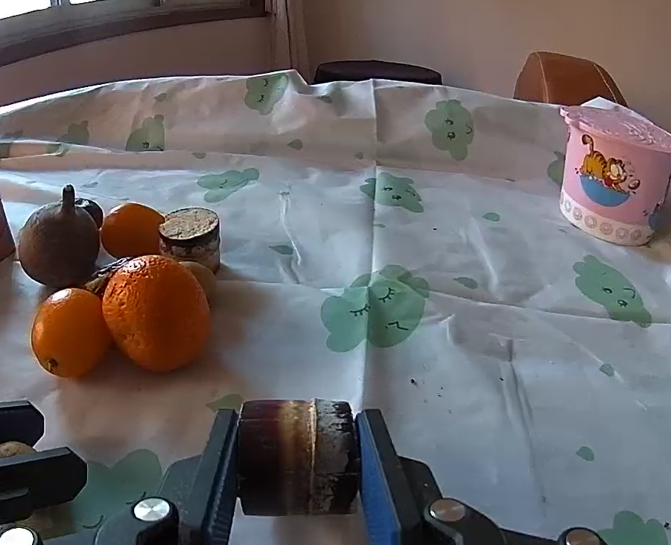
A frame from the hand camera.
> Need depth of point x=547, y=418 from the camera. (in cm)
Close to 16.2 centimeters.
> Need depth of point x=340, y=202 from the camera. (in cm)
Close to 30.7 centimeters.
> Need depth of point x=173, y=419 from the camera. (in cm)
Close to 15.6 centimeters.
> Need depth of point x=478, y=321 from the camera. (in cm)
Close to 21.0 centimeters.
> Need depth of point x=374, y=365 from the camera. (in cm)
Close to 18.1 centimeters.
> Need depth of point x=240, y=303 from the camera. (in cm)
Close to 21.5 centimeters.
